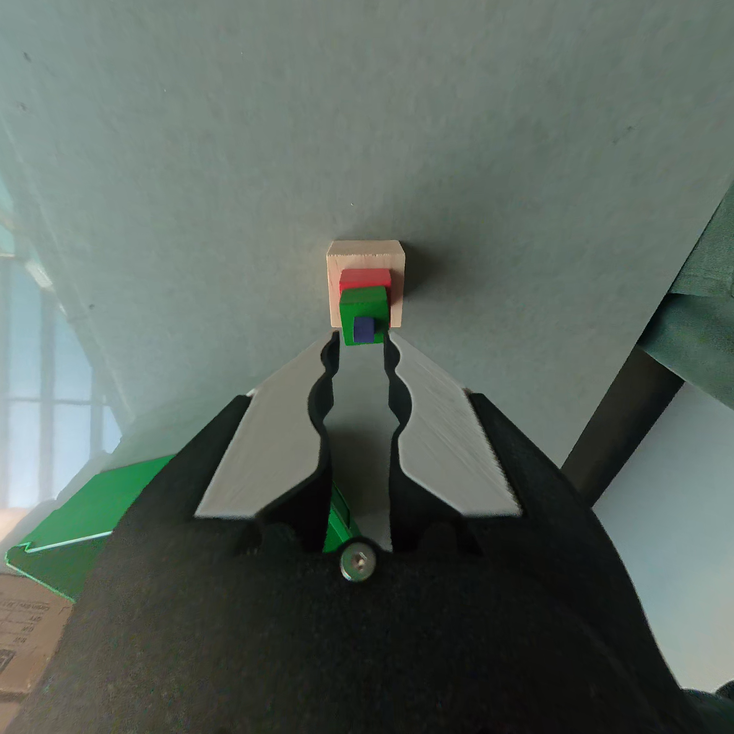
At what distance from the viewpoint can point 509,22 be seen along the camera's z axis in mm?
176

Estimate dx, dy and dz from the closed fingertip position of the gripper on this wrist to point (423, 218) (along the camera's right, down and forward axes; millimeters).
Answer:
(42, -96, 77)

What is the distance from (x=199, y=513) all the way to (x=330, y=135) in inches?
9.07

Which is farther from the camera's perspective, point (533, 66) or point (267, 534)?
point (533, 66)

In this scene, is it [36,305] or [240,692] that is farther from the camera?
[36,305]

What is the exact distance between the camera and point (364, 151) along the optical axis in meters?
0.208

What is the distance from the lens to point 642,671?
0.044 meters

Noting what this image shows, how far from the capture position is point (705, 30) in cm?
17.8

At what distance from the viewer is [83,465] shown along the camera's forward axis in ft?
1.214

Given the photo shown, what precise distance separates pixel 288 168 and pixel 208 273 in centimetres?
10.3

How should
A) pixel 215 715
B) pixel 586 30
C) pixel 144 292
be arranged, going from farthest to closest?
pixel 144 292
pixel 586 30
pixel 215 715

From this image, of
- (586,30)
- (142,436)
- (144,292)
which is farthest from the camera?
(142,436)

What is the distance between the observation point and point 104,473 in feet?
1.207

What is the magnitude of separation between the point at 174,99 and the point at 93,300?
172mm

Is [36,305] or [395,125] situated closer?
[395,125]

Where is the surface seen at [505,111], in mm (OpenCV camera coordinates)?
(89, -164, 197)

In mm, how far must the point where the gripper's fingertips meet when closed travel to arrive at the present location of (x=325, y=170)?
139

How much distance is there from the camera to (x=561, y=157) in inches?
8.28

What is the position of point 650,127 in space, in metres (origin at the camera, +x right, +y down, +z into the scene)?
(0.186, -0.157, 0.202)

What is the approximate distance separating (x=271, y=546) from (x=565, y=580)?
0.053 meters

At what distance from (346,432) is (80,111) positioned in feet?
1.055

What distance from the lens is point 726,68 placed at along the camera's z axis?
18.6 centimetres

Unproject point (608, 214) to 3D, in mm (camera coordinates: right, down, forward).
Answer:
(180, -113, 229)

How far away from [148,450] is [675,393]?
2197 mm

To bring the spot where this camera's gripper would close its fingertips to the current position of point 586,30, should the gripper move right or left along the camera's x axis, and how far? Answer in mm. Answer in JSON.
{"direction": "right", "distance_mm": 126}

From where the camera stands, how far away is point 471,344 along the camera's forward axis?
28.6 cm

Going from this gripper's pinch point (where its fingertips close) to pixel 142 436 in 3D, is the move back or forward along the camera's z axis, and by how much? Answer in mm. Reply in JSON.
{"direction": "forward", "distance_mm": 192}
